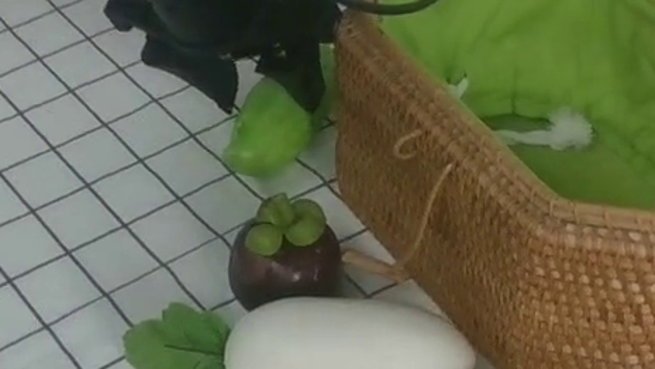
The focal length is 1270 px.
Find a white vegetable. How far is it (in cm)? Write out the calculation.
Pixel: (319, 349)
Opposite edges: (226, 352), (473, 352)
Size in pixels = 473 - 226 = 247 px
Actual size: about 12.8 cm
Depth = focal length * actual size / size in pixels = 1270 * 12.8 / 247 = 65.8 cm
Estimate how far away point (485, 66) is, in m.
0.770
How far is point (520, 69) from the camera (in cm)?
76.9
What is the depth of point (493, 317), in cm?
65.9
